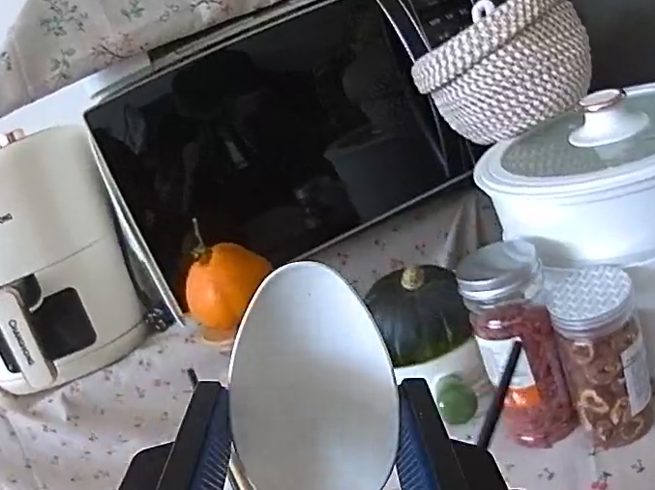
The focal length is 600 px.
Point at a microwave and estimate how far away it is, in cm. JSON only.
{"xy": [275, 130], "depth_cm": 61.3}
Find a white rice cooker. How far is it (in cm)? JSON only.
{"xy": [640, 179], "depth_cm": 32.8}
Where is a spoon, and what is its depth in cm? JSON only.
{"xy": [312, 384], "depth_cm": 12.7}
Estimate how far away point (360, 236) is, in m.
0.704
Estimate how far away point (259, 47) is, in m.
0.588
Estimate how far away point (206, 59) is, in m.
0.576
